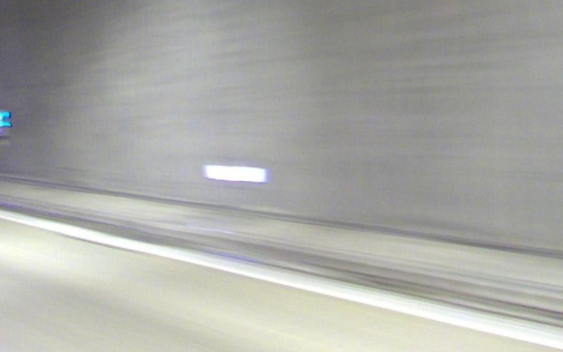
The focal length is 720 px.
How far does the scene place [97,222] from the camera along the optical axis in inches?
443

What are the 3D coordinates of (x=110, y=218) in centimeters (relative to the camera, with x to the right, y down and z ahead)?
(-243, 58, 1137)

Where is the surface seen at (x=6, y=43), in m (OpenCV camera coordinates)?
(-5.85, -2.85, 16.89)

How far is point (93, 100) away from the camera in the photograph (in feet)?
44.7

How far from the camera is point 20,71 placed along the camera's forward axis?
16.2 metres

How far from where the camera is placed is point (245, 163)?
10151 mm

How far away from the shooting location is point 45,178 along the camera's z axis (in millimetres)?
15602

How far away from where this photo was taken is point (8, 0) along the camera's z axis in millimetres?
16557

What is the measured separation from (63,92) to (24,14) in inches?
96.7

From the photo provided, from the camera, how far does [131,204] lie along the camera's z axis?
12626mm

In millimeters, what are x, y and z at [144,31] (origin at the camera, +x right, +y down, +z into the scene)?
(-2130, -2279, 12009)

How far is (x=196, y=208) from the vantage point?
36.3ft

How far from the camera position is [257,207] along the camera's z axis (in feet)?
32.8
